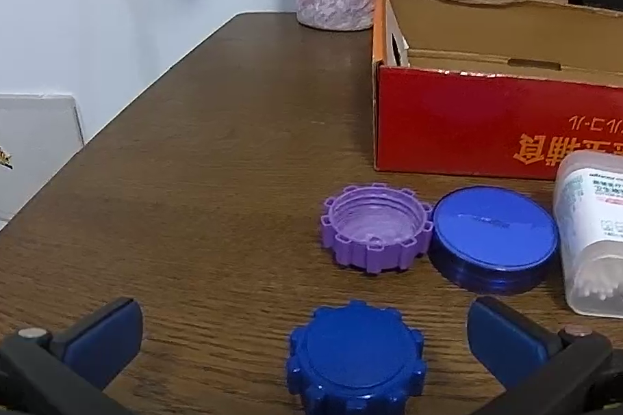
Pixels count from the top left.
**Question:** If the robot picked up the round blue tin at <493, 236>, would it need to carry it left or right to reach the dark blue toothed cap at <354, 368>?
**Answer:** Left

**Question:** I need the purple toothed cap at <375, 224> at the round blue tin at <493, 236>. Do I move it left or right in the picture?
**Answer:** Right

**Question:** Can you tell me if the purple toothed cap at <375, 224> is too wide for a gripper that opens to 9.7 cm?
**Answer:** No

**Question:** In this photo, which way must the round blue tin at <493, 236> travel vertically to reach the dark blue toothed cap at <354, 368>: up or down?
**Answer:** Down

